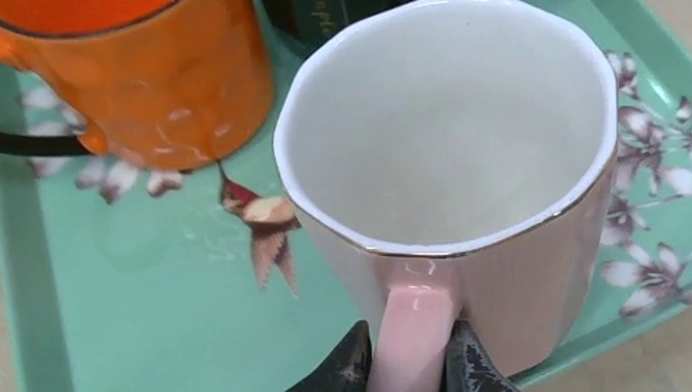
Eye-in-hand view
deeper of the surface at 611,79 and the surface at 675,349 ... The surface at 675,349.
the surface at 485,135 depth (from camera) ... 18.4 centimeters.
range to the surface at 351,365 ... 11.4 centimeters.
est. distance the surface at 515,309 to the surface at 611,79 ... 6.0 centimeters.
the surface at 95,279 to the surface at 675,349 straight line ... 23.4 centimeters.
